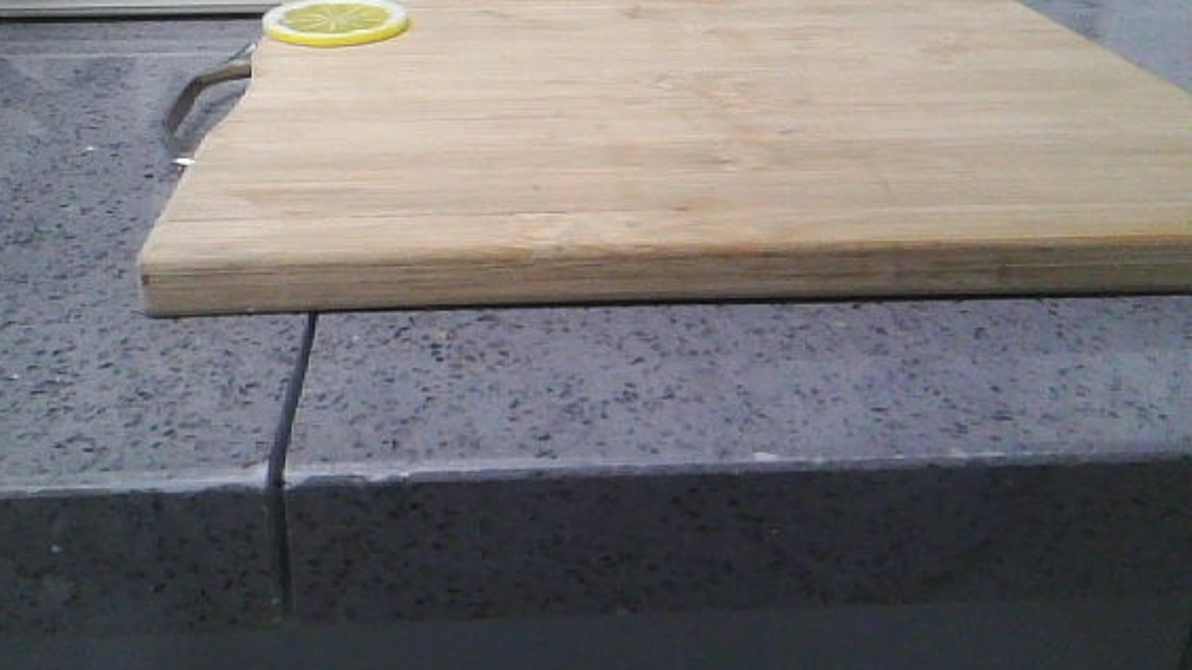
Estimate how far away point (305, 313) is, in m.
0.255
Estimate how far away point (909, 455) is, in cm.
21.1
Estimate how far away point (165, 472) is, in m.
0.205
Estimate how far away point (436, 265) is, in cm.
25.4
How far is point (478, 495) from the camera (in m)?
0.209
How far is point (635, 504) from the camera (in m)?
0.212
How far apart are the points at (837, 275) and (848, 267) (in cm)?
0.3
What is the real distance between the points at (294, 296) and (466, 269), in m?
0.042
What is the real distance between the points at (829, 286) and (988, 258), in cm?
4.0
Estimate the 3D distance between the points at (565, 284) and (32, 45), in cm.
34.6
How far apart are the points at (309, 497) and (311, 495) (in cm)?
0.2
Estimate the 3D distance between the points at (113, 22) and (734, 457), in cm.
38.8
